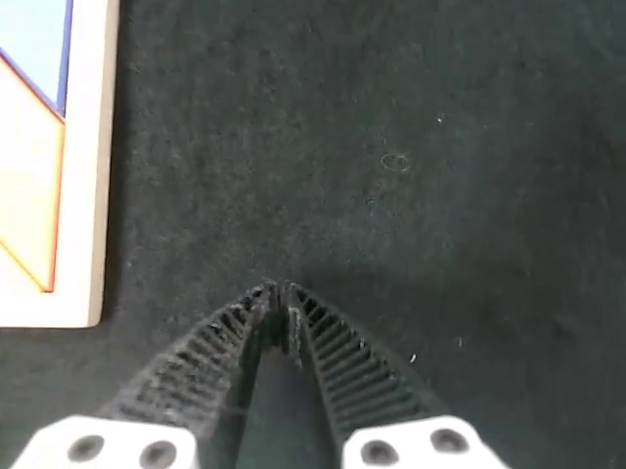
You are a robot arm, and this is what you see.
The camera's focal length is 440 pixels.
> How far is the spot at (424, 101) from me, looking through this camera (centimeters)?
15.1 cm
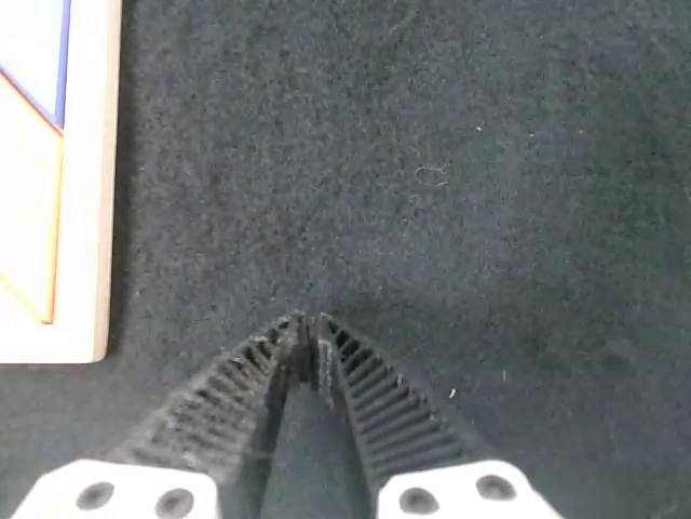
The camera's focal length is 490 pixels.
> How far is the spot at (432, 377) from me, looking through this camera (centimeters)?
14.6 cm
